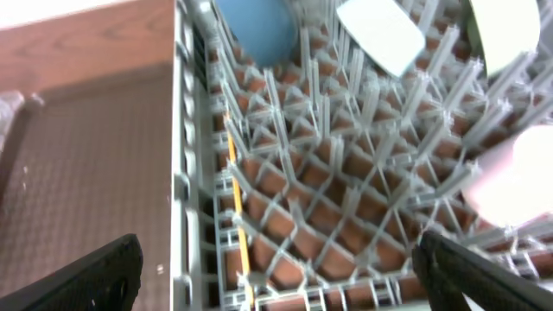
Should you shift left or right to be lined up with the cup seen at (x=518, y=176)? right
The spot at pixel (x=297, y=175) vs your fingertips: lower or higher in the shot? higher
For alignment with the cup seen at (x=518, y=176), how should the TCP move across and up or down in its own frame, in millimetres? 207 to the right; 44 down
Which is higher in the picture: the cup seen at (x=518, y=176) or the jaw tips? the cup seen at (x=518, y=176)
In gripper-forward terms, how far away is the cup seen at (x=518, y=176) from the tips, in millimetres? 136
